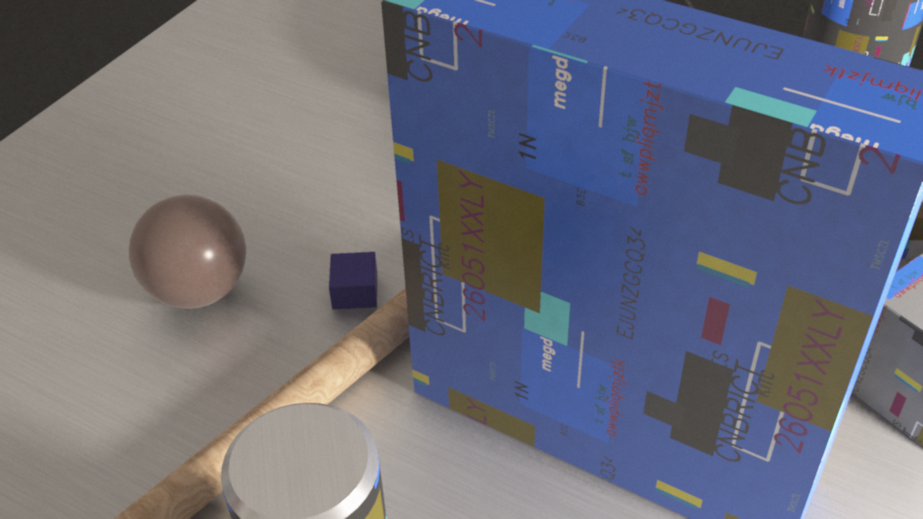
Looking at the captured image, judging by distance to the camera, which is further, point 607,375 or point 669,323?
point 607,375

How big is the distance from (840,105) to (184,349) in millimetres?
422

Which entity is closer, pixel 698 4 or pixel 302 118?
pixel 302 118

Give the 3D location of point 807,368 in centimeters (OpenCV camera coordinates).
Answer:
(14.5, 4.6, 45.0)

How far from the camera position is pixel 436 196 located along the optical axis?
1.658 ft

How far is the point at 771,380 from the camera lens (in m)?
0.466

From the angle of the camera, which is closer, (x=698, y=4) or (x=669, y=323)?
(x=669, y=323)

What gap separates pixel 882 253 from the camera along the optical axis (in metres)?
0.394

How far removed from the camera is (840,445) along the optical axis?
594 mm

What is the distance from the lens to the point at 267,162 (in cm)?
78.3

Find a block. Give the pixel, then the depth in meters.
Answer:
[353, 280], 0.664 meters

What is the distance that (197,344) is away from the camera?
0.658 meters

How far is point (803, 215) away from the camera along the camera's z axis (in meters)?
0.402

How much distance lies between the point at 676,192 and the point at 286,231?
365 mm

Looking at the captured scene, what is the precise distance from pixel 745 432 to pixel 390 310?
231 mm

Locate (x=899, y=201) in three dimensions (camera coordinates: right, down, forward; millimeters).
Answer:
(154, -20, 376)

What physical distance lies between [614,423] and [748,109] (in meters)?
0.211

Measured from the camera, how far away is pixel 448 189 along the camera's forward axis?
498mm
